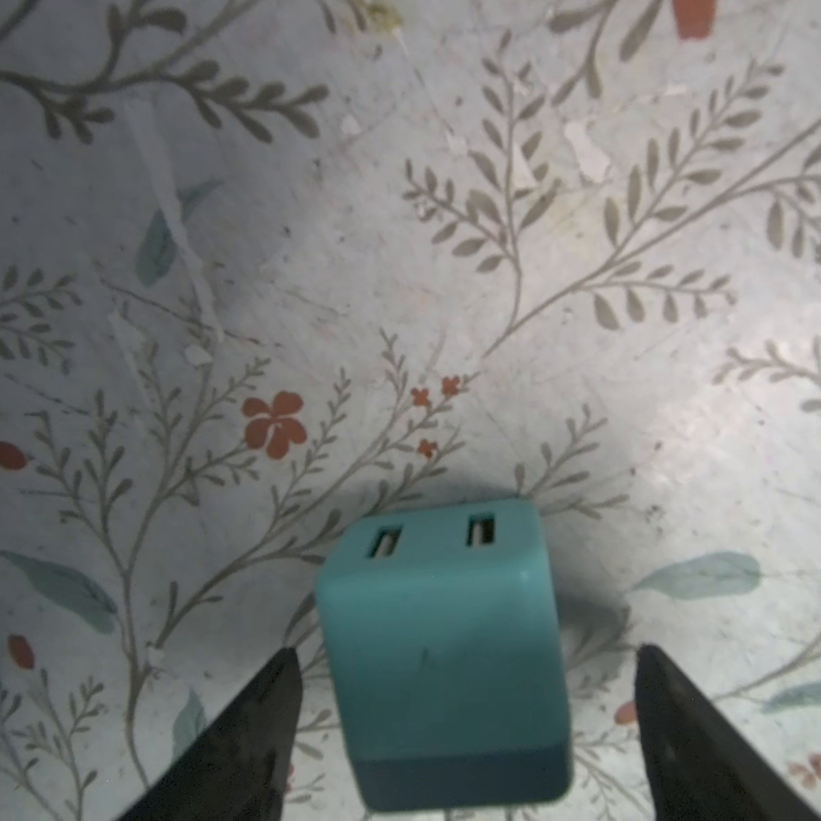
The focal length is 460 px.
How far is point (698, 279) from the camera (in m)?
0.083
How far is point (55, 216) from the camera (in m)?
0.089
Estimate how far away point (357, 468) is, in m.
0.097
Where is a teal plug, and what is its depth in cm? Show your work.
Pixel: (436, 605)
Endpoints: (332, 675), (560, 645)
Apparent span = √((560 − 332)² + (675 − 645)²) = 230 px
Actual span ≈ 3.9 cm
Distance from the camera = focal length × actual span / apparent span = 460 × 3.9 / 230 = 7.8 cm
